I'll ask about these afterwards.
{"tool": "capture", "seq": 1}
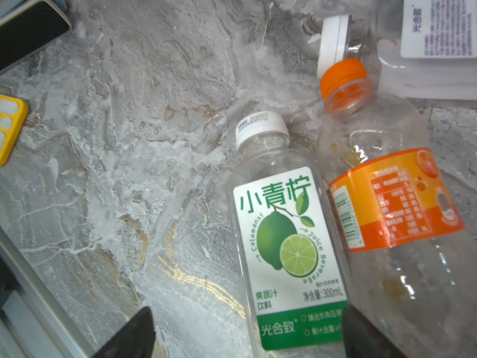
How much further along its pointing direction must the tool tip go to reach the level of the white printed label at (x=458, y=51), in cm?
About 9.0 centimetres
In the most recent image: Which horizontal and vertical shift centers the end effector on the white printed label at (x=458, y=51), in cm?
Right by 12.9 centimetres, up by 9.9 centimetres
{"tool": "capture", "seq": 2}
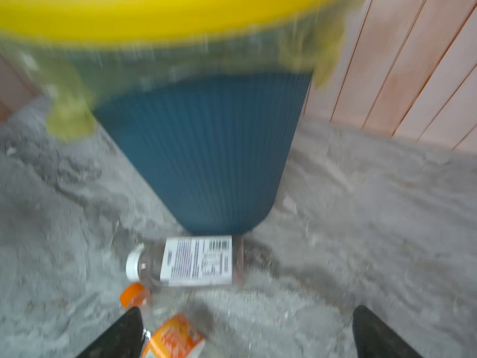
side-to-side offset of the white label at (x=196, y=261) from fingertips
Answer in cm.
Left by 6.5 centimetres
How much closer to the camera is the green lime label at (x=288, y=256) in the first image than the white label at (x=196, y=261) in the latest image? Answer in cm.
16.2 centimetres
